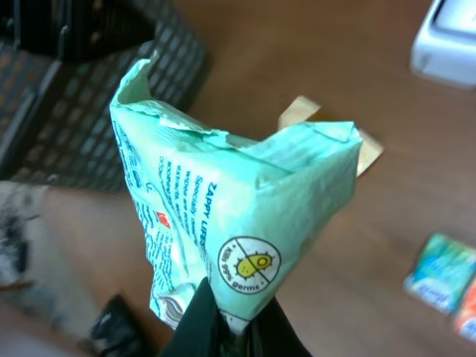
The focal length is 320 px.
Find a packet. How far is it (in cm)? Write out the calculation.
Position in the image: (437, 282)
Edges: (426, 301), (458, 242)
Span in pixels = √((458 − 426)² + (301 − 242)²) = 67 px
Physical span ≈ 7.6 cm
Distance from the camera = focal length × physical span ÷ span in pixels = 320 × 7.6 ÷ 67 = 36.3 cm
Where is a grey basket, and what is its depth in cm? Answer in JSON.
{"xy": [25, 129], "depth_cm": 42.6}
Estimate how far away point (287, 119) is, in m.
0.499
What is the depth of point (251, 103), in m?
0.584
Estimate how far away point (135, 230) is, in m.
0.648
